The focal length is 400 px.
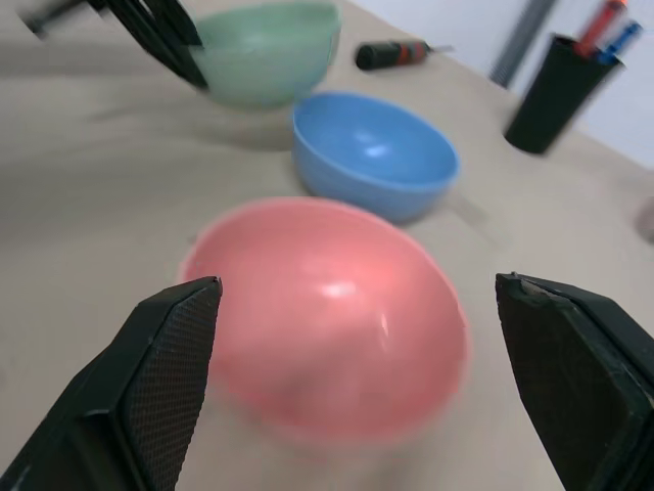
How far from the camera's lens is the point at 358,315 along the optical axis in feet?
0.814

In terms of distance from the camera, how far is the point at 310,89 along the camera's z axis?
33.0 cm

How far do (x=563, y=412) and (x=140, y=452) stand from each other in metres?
0.071

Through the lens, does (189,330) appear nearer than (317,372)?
Yes

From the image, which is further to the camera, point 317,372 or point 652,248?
point 652,248

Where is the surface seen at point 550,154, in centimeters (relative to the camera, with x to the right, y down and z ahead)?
(30.2, -12.0, 52.9)

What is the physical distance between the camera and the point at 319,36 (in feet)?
0.968

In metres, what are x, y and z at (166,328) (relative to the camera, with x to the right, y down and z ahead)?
(-0.027, 0.014, 0.070)

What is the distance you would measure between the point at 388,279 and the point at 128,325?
195 mm

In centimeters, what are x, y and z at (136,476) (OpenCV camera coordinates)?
(-2.8, 3.4, 6.0)

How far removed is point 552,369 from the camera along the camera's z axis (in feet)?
0.241

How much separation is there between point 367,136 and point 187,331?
1.031 feet

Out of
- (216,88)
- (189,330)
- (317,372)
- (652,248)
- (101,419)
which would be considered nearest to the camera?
(101,419)

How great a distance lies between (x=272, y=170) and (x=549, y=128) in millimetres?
344

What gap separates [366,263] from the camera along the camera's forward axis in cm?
25.4

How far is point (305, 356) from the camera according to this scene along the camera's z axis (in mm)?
218

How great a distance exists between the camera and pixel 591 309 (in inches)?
2.76

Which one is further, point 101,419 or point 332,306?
point 332,306

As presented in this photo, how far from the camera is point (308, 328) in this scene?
232mm

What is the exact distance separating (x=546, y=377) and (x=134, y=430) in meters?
0.072

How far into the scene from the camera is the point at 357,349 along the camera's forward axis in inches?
9.09

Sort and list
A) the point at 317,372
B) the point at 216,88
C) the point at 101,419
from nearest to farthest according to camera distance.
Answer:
the point at 101,419 → the point at 317,372 → the point at 216,88

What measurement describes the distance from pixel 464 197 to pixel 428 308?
186mm
